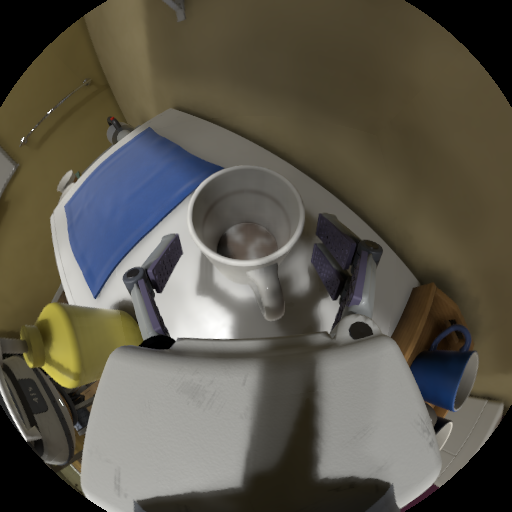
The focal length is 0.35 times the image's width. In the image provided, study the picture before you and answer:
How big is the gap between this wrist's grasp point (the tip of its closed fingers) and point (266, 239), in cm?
7.5

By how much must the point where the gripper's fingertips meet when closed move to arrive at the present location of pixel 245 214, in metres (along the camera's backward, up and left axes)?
(-0.059, 0.036, 0.006)

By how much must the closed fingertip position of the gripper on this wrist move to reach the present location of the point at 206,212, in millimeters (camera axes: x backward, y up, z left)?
(-11, 27, 35)

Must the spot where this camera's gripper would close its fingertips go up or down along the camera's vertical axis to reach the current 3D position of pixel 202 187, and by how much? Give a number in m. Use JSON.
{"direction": "up", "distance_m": 0.040}

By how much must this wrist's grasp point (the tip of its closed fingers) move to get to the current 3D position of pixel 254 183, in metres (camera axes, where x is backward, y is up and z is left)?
(-0.011, 0.052, -0.005)

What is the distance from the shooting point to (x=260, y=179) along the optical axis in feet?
0.441

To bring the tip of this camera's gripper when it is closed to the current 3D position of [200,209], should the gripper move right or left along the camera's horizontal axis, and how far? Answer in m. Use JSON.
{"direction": "left", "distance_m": 0.036}

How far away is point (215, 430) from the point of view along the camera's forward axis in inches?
0.80

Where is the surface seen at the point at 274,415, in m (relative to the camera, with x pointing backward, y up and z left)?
(-0.023, -0.029, -0.003)

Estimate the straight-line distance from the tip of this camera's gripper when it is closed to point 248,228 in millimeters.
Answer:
79

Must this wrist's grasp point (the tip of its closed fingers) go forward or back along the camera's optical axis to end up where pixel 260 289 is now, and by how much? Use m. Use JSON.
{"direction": "back", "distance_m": 0.022}

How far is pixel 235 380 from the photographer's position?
30 mm

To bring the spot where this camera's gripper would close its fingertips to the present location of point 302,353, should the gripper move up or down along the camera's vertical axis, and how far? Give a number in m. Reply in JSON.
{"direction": "down", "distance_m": 0.031}

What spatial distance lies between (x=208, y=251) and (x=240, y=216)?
9.9 cm

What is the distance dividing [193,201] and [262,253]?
0.103 metres

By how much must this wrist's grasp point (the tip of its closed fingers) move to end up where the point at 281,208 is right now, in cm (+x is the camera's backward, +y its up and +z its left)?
(-1.9, 3.2, -2.8)

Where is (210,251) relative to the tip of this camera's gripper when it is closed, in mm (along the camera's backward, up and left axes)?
(28, -6, 21)

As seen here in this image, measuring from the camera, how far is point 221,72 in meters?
0.172

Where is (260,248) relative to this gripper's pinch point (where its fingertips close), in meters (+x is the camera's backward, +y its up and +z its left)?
(-0.068, 0.000, -0.011)

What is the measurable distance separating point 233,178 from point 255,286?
0.100 metres
